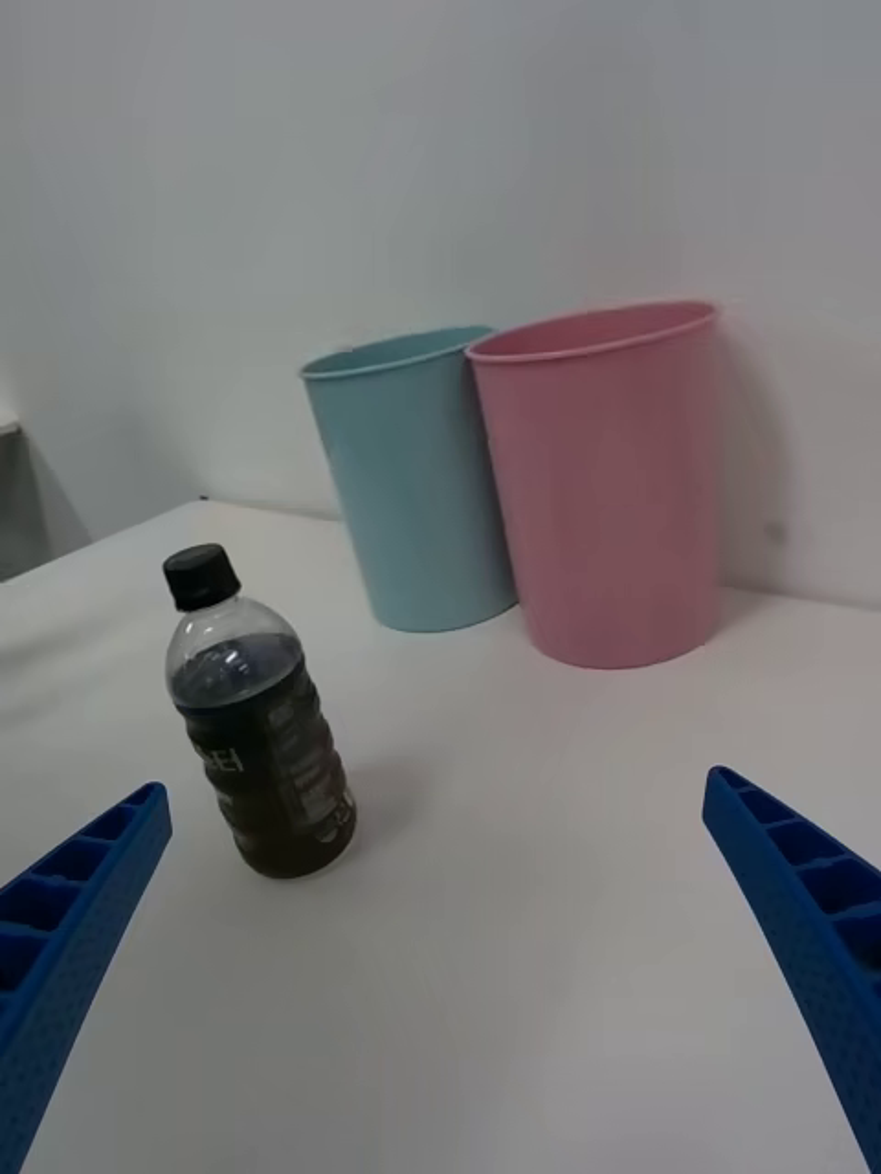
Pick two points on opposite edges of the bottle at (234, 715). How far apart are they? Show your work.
True size ≈ 6.5 cm
Edges: (187, 732), (314, 688)
Size in pixels = √((314 − 187)² + (732 − 688)²) = 134 px
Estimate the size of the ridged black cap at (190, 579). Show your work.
True size ≈ 2.9 cm
Edges: (169, 587), (230, 567)
Size in pixels = √((230 − 169)² + (587 − 567)²) = 64 px
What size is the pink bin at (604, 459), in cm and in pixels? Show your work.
True size ≈ 26.6 cm
Edges: (589, 313), (638, 664)
Size in pixels = √((638 − 589)² + (664 − 313)²) = 354 px
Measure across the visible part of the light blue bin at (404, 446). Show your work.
True size ≈ 26.5 cm
Edges: (392, 340), (440, 629)
Size in pixels = √((440 − 392)² + (629 − 340)²) = 293 px
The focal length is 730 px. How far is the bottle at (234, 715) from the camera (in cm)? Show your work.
Depth = focal length × true size ÷ size in pixels = 730 × 6.5 ÷ 134 = 35.4 cm
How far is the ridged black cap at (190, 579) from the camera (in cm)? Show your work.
Depth = focal length × true size ÷ size in pixels = 730 × 2.9 ÷ 64 = 33.1 cm
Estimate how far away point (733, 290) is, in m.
0.484
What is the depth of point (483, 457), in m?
0.552
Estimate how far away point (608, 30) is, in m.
0.463
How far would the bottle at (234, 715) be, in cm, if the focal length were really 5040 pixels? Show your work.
Depth = focal length × true size ÷ size in pixels = 5040 × 6.5 ÷ 134 = 244.5 cm
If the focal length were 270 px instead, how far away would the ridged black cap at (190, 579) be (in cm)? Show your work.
Depth = focal length × true size ÷ size in pixels = 270 × 2.9 ÷ 64 = 12.2 cm
